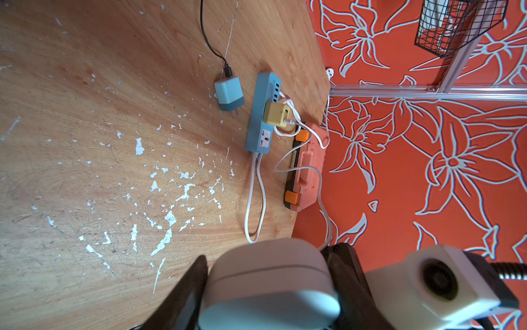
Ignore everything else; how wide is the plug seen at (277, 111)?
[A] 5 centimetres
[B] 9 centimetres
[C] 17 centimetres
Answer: [A] 5 centimetres
